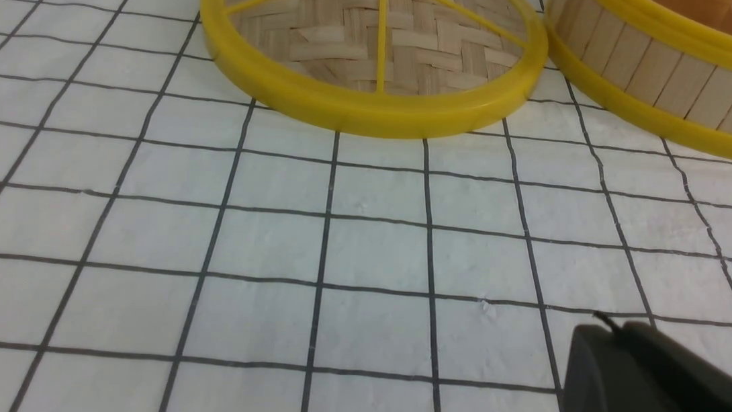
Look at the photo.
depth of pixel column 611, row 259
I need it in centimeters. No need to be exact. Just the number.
28
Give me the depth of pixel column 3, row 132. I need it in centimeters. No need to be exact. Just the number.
30
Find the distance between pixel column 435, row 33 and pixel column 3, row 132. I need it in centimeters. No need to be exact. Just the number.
23
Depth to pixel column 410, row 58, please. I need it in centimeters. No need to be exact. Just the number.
34
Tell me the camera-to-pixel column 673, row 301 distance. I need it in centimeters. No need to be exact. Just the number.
27
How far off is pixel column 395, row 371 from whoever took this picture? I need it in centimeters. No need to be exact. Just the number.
23
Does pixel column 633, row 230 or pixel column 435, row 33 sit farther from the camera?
pixel column 435, row 33
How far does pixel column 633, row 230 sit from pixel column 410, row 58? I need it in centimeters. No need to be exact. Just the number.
15
